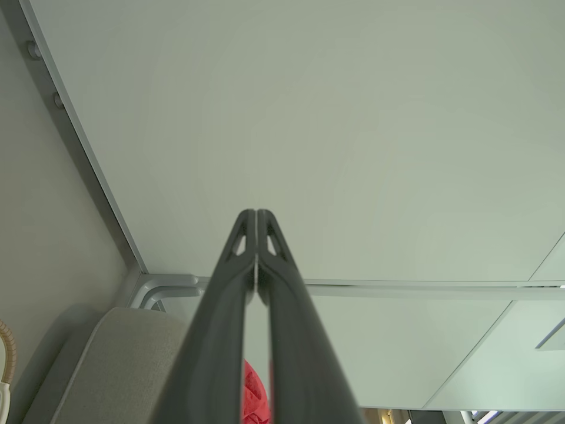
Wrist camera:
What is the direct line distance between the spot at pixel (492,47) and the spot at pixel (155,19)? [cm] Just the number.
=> 56.3
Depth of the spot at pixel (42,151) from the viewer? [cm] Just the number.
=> 54.6
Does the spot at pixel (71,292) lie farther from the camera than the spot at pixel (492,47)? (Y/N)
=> Y
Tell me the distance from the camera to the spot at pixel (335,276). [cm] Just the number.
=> 86.8
